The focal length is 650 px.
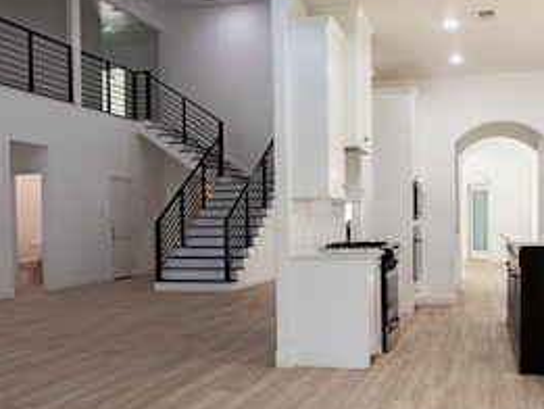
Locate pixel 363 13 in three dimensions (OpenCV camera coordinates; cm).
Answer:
(88, -179, 619)

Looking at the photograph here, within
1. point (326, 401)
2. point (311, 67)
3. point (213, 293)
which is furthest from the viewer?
point (213, 293)

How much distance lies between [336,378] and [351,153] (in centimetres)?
274

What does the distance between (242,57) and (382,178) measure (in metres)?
7.13

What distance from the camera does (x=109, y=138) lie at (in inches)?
488

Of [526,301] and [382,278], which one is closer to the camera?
[526,301]

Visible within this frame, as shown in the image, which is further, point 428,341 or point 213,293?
point 213,293

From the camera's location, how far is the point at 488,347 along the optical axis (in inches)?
227

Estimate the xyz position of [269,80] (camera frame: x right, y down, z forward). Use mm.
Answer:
(-4, -2597, 13899)

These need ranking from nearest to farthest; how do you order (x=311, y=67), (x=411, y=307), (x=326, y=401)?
(x=326, y=401) < (x=311, y=67) < (x=411, y=307)

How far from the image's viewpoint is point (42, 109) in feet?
35.0

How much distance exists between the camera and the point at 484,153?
16.6 metres

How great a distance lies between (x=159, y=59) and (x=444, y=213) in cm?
863

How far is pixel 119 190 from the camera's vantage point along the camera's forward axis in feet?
41.6

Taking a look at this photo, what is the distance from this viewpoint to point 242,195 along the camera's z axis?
11.4 meters

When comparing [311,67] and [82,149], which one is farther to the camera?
[82,149]

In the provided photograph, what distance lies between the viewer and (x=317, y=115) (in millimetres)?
5336

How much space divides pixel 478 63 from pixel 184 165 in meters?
7.05

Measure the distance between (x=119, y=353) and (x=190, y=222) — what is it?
683cm

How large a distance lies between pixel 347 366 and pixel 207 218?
290 inches

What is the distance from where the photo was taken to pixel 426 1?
19.2 feet

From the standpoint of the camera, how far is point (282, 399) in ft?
13.8

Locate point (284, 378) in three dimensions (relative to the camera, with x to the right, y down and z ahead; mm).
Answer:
(103, 1307, 4774)
